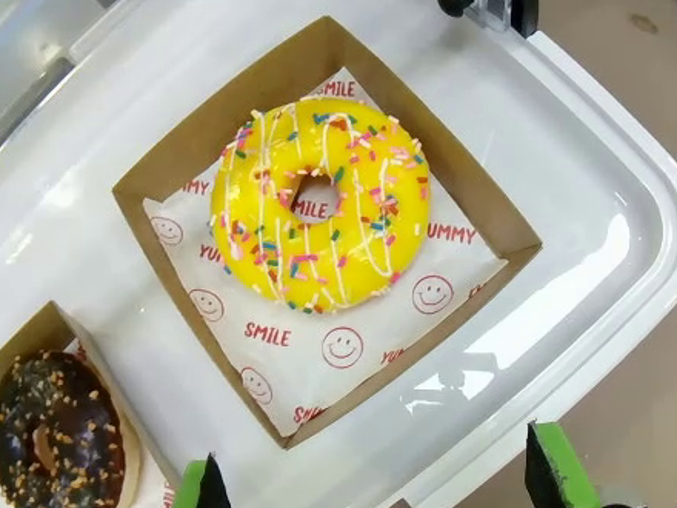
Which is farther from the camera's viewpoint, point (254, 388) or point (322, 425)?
point (254, 388)

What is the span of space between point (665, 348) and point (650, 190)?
73 millimetres

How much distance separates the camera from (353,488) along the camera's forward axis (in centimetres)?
22.4

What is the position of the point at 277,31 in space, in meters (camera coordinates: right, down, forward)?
(-0.032, -0.116, 0.273)

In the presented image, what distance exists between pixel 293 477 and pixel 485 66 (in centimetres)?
20.7

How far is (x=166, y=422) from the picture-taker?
24.7 cm

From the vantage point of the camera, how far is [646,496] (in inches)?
8.34

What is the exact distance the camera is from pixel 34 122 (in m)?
0.287

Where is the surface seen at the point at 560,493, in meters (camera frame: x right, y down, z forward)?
(0.046, 0.049, 0.102)

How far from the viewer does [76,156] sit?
11.23 inches

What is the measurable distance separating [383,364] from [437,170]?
87mm

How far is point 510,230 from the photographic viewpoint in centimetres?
22.0

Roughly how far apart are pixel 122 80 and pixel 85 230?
8.6 cm

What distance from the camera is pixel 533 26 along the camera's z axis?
0.220m

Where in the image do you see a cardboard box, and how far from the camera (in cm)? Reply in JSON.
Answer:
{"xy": [219, 128], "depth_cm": 25.4}

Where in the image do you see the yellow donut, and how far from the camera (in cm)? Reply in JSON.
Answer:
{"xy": [320, 205], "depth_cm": 24.2}

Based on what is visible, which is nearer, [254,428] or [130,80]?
[254,428]

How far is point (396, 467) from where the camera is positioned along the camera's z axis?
0.222 m

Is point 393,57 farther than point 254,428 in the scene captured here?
Yes

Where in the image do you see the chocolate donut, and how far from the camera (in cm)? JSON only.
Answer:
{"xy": [56, 439], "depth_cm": 21.8}
